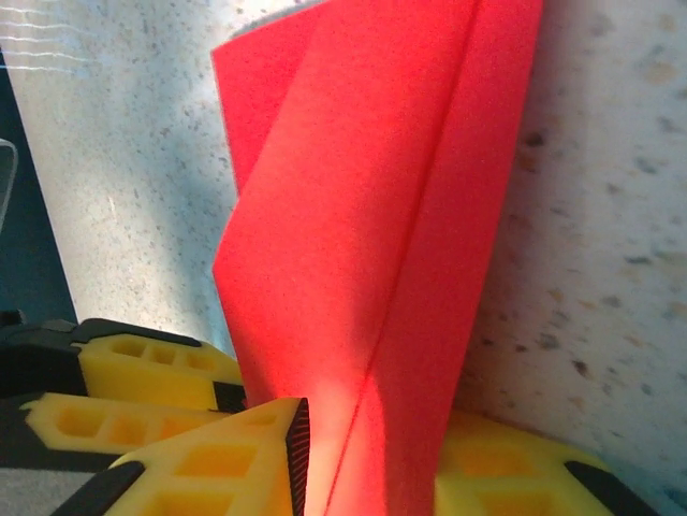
- depth at the point at 596,332: 6.2 centimetres
- distant one of the point at 363,168, the point at 90,297: The point at 90,297
- farther one between the point at 132,348 and the point at 525,197: The point at 132,348
- distant one of the point at 283,352, the point at 413,22: The point at 283,352
